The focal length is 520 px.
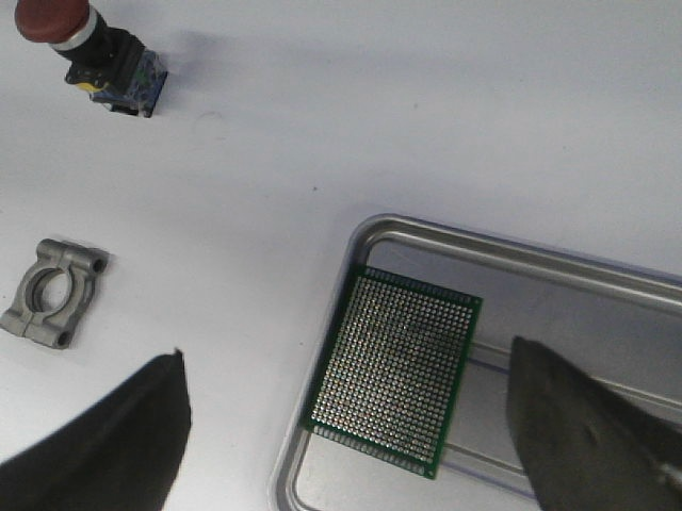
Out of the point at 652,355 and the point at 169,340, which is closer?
the point at 652,355

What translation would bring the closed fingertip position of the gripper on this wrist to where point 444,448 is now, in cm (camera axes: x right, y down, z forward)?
(4.2, 5.5, 10.8)

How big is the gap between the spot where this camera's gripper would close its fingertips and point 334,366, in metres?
0.129

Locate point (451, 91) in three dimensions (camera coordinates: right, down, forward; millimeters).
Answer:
(59, -80, 276)

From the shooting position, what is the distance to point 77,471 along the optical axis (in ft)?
0.237

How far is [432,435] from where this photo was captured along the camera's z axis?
0.226m

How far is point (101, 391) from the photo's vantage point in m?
0.267

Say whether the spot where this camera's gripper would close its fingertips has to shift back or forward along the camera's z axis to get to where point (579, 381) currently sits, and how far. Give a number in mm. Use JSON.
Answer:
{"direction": "back", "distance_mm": 24}

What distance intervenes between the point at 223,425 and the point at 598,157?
21.8 cm

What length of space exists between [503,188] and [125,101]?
0.211 meters

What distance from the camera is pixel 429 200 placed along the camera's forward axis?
0.261 m

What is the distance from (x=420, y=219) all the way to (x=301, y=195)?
66 millimetres

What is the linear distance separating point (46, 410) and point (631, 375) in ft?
0.905

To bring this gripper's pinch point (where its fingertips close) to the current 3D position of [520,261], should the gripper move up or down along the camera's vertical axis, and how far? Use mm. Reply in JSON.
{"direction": "up", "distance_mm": 24}

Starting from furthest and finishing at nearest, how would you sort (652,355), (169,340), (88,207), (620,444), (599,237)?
(88,207)
(169,340)
(599,237)
(652,355)
(620,444)

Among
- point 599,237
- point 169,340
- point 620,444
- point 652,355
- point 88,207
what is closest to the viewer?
point 620,444

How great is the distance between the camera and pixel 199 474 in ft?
0.803

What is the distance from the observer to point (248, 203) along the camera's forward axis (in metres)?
0.281

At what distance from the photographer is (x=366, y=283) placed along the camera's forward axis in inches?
9.93

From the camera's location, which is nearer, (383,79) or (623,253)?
(623,253)

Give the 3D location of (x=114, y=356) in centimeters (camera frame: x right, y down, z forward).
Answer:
(-11.5, 5.8, 27.1)

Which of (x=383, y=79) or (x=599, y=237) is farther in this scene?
(x=383, y=79)

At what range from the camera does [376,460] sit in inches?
9.00

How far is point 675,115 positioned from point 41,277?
33.1 cm

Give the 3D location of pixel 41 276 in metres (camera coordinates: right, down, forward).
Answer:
(-0.160, 0.018, 0.286)

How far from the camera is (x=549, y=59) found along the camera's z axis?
27.0 centimetres

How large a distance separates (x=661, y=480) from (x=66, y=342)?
0.915 ft
